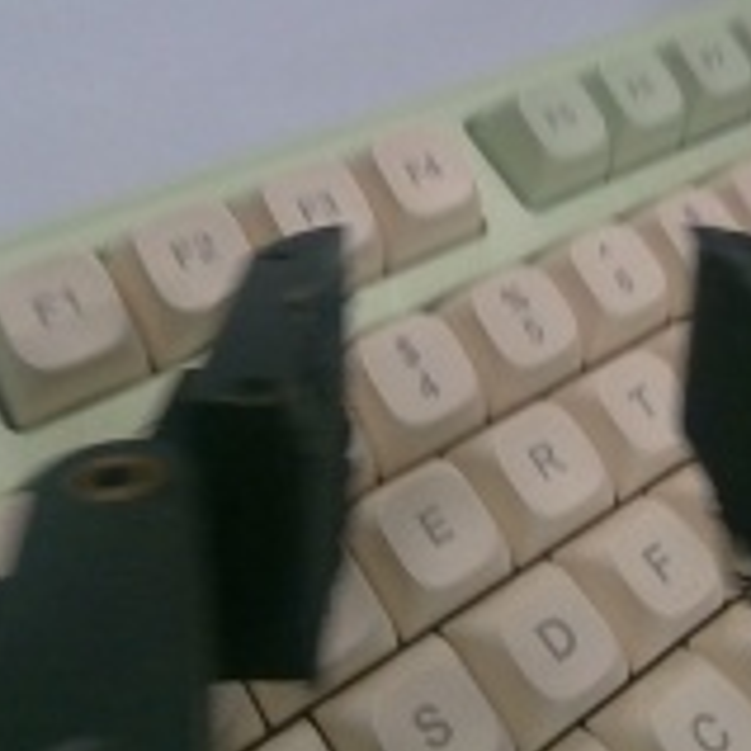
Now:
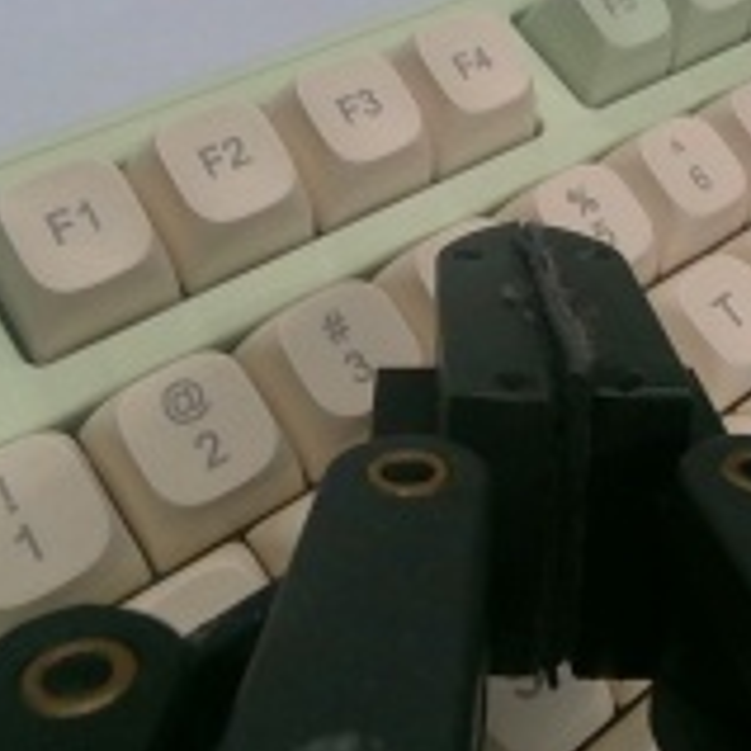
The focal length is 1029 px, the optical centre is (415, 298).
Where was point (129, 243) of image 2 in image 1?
[106, 325]
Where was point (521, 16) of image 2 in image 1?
[474, 123]
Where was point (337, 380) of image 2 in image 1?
hidden
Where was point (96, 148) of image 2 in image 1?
[80, 239]
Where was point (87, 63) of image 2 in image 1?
[79, 146]
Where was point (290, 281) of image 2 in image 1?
hidden
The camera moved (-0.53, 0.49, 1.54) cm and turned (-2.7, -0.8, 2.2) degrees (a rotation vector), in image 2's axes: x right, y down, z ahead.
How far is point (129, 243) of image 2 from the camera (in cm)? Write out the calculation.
In image 1: (106, 325)
Lens distortion: small
With the camera's turn undone = (106, 325) rotated by (2.7, 0.8, -2.2) degrees = (122, 288)
Disparity in y = 288 - 243 = 45 px
Pixels from centre = 288 - 298 = -10 px
Depth = (focal length * move down - pixels from centre * move ahead) / disparity = (1029 * 0.49 - (-10) * 1.54) / 45 = (504.21 - (-15.4)) / 45 = 519.61 / 45 = 11.5 cm
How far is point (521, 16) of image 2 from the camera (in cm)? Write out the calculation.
In image 1: (474, 123)
Lens distortion: small
With the camera's turn undone = (474, 123) rotated by (2.7, 0.8, -2.2) degrees = (481, 70)
Disparity in y = 70 - 16 = 54 px
Pixels from centre = 70 - 298 = -228 px
Depth = (focal length * move down - pixels from centre * move ahead) / disparity = (1029 * 0.49 - (-228) * 1.54) / 54 = (504.21 - (-351.12)) / 54 = 855.33 / 54 = 15.8 cm
